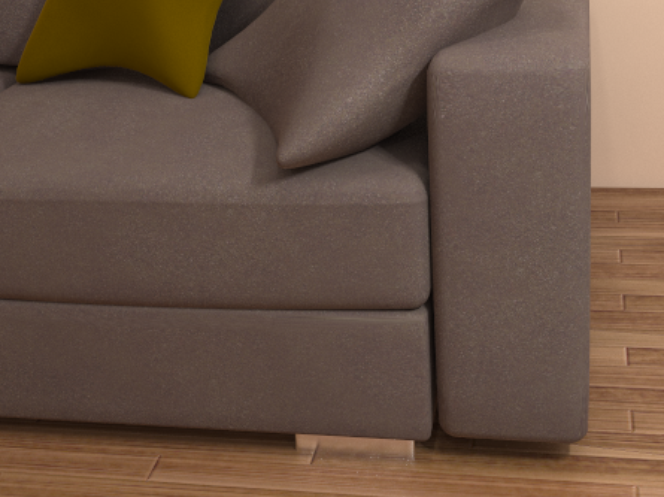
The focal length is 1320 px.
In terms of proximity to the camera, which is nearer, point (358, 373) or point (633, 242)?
point (358, 373)

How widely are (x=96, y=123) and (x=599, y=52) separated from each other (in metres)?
1.56

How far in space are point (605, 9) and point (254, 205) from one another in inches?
62.3

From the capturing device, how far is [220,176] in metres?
2.30

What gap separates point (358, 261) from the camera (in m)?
2.29

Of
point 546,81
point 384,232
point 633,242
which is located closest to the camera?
point 546,81

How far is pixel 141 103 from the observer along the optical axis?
2630 millimetres

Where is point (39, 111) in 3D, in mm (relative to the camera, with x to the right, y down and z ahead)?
(-598, -280, 2666)

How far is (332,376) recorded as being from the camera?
239 cm

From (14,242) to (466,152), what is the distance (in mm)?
837

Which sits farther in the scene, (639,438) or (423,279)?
(639,438)

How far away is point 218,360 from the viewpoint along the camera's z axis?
7.95ft

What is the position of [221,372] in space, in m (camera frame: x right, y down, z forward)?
(-0.20, 0.22, 2.43)

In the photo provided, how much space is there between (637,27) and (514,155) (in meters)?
1.48

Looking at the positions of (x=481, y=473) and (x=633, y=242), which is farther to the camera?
(x=633, y=242)

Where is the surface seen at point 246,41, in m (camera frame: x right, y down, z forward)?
(-0.17, -0.41, 2.61)

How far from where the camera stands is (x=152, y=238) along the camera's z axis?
234 centimetres

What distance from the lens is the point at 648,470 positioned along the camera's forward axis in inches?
94.3

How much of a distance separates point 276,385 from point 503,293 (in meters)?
0.45

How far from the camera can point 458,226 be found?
2.24 meters

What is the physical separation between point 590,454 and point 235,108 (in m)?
0.92

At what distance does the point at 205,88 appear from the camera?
106 inches

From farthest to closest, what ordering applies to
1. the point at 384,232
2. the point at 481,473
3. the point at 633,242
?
1. the point at 633,242
2. the point at 481,473
3. the point at 384,232
